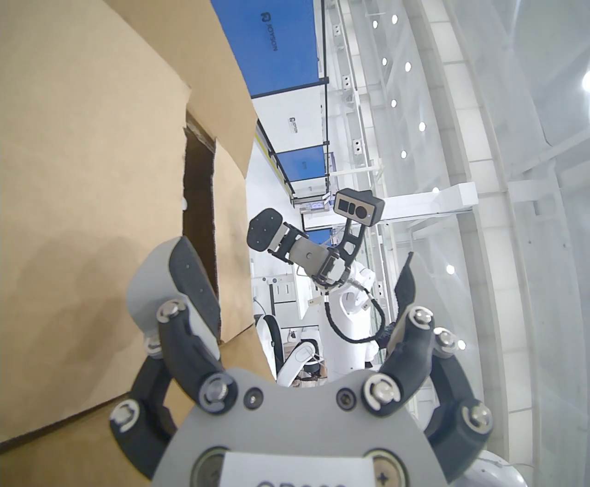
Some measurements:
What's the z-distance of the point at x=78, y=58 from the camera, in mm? From the viewpoint of this photo, the point at x=78, y=58 is 108mm away.
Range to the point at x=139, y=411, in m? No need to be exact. The distance between the lens and the point at x=139, y=411 is 0.06m.
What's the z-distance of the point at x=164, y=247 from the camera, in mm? From the lens, the point at x=164, y=247 is about 94mm away.
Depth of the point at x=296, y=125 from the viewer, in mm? The estimated depth of the point at x=296, y=125 from the camera is 3329mm.
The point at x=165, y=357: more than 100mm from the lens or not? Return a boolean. False
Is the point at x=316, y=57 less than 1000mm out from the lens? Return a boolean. False
